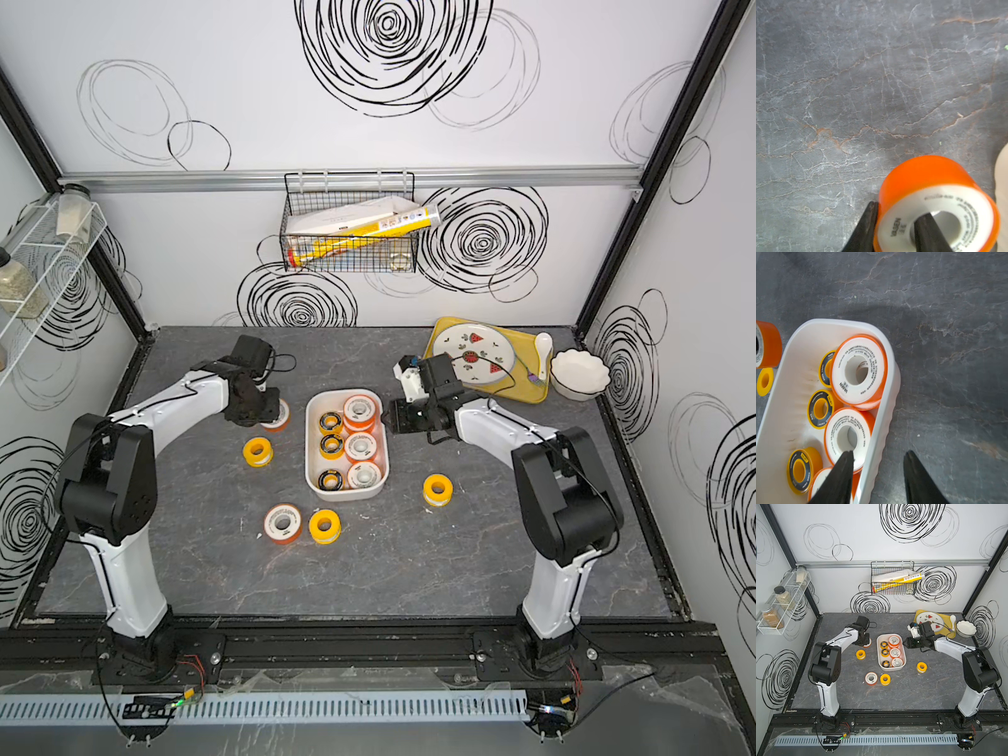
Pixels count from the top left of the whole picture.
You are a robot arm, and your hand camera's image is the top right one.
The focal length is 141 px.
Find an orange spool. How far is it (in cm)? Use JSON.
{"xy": [935, 192], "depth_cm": 6.9}
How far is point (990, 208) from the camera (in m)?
0.08
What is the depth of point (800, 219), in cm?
15.7
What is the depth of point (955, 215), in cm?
7.9
